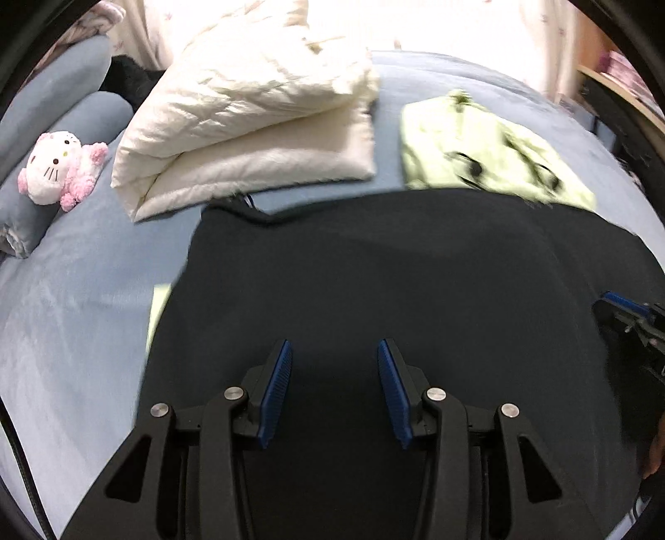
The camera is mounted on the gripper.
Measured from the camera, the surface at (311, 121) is 7.6 in away.
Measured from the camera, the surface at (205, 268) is 6.2 in away.
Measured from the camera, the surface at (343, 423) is 4.2 in away.
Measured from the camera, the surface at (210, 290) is 5.8 in away.
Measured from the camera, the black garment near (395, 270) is 5.9 in away.
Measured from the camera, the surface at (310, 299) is 5.6 in away.
